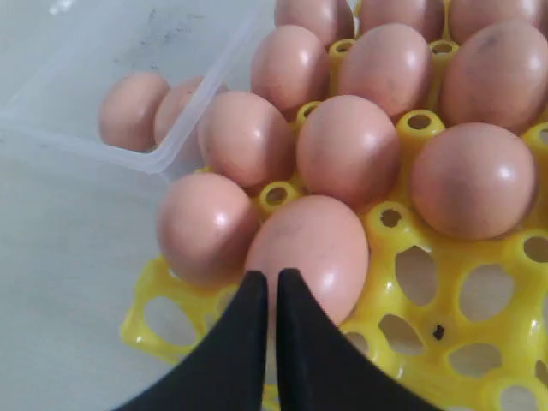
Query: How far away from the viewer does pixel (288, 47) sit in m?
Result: 0.201 metres.
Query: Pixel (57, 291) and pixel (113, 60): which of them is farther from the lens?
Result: Pixel (113, 60).
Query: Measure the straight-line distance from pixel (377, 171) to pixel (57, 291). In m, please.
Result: 0.191 metres.
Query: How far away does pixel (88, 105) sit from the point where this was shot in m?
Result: 0.336 metres.
